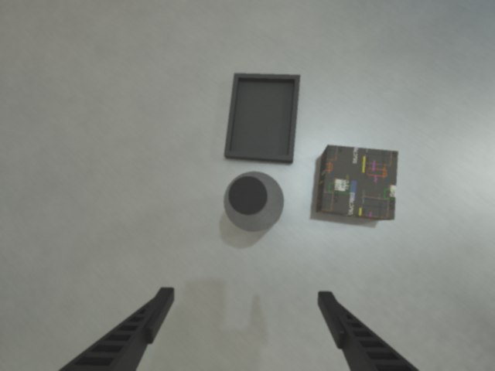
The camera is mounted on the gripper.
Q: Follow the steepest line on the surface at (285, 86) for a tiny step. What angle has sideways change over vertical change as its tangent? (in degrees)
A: ~88 degrees
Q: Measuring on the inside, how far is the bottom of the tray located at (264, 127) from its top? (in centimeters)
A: ~1.0 centimeters
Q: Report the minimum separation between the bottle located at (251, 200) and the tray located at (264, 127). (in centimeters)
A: ~3.7 centimeters
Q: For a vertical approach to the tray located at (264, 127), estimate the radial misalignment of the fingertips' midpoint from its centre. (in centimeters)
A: ~18.4 centimeters
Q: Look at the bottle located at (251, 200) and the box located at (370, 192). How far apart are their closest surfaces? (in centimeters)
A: ~4.4 centimeters
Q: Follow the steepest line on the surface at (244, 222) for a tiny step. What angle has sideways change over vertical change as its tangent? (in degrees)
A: ~28 degrees
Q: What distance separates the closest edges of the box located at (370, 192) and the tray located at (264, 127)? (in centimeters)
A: ~3.8 centimeters
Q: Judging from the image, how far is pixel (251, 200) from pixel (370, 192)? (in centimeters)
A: ~16.7 centimeters
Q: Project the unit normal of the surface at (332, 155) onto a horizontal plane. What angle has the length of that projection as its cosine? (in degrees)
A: ~90 degrees
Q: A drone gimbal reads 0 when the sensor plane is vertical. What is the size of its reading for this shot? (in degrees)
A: ~79 degrees
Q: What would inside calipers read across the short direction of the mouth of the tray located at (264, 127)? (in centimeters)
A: ~8.1 centimeters
